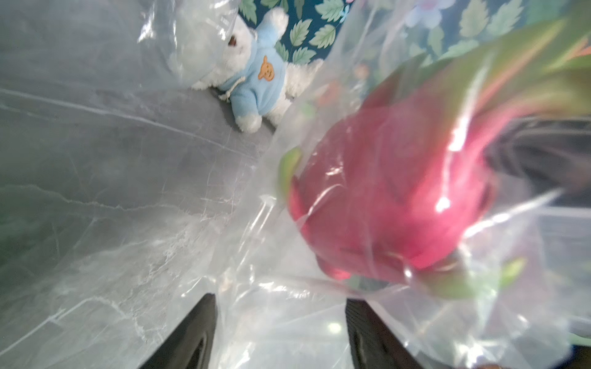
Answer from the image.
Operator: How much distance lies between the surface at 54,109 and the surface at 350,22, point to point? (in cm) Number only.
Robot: 57.5
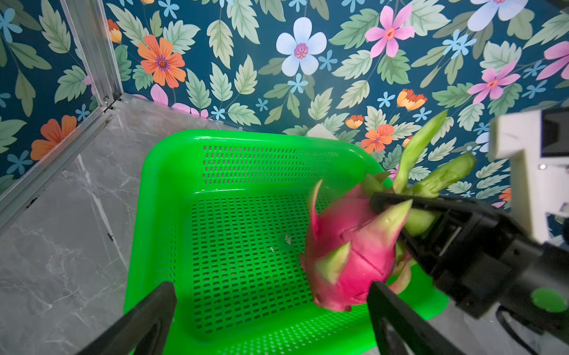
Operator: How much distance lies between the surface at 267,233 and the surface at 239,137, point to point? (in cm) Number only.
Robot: 15.1
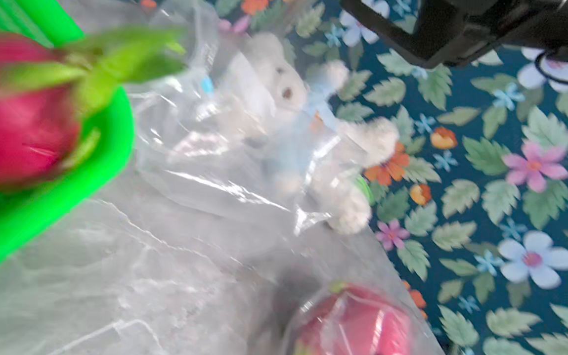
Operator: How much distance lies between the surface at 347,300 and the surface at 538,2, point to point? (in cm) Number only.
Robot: 21.9
